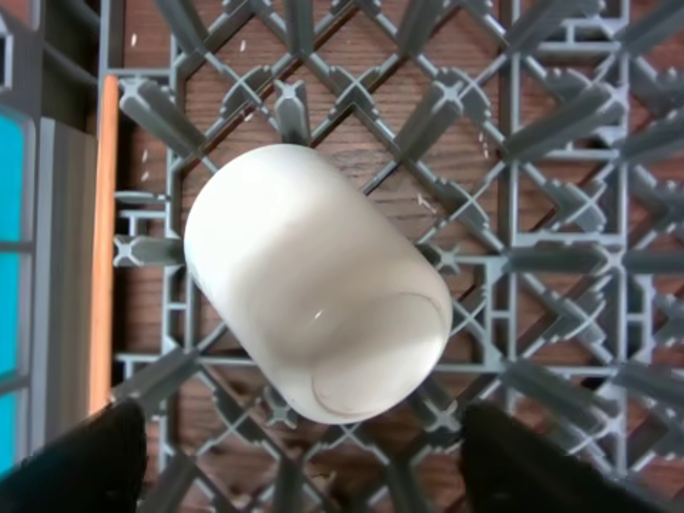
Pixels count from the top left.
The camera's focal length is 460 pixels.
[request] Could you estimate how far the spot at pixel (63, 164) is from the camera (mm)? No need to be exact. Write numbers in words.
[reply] One hundred ninety-one millimetres.
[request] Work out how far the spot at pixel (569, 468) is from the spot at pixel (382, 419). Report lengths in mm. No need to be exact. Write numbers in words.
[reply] One hundred seventy-two millimetres.
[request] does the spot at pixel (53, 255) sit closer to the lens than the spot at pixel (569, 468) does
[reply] No.
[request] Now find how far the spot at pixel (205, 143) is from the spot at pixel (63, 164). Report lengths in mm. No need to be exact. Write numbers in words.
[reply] Sixty-six millimetres.
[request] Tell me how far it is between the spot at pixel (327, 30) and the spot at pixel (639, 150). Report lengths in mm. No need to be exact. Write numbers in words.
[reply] One hundred sixty millimetres.
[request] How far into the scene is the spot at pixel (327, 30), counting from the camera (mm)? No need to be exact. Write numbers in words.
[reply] Two hundred thirty-six millimetres.
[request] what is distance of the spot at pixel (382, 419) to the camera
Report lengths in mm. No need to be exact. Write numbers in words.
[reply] Two hundred thirty millimetres.
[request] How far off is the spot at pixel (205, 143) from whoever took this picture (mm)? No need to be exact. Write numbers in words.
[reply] Two hundred twenty-six millimetres.
